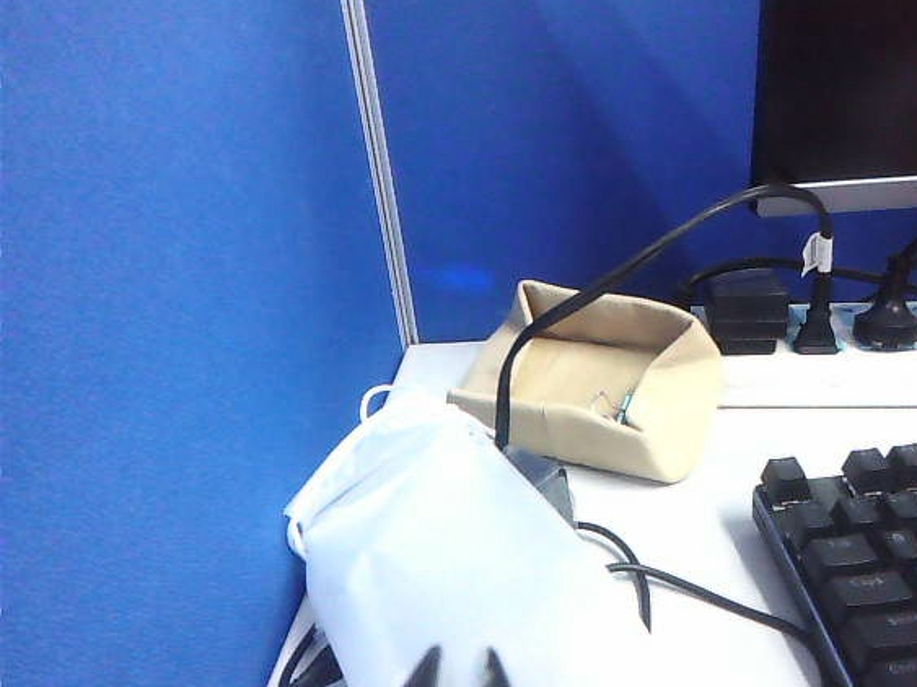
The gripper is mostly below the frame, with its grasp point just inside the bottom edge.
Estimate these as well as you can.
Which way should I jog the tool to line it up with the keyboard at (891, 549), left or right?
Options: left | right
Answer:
right
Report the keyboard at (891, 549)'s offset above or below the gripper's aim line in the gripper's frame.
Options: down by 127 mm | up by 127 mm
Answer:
down by 127 mm
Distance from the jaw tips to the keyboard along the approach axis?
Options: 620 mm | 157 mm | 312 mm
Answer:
157 mm
